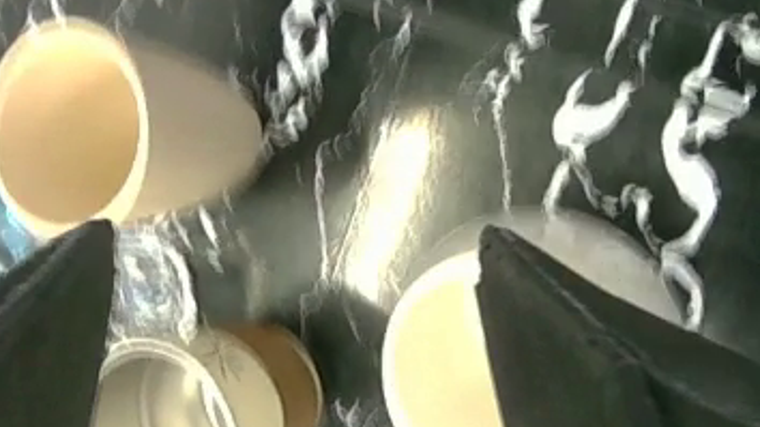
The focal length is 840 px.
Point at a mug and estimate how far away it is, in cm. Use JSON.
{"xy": [104, 127], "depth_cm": 36.7}
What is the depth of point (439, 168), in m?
0.353
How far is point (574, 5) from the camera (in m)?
0.329
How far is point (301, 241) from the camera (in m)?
0.382
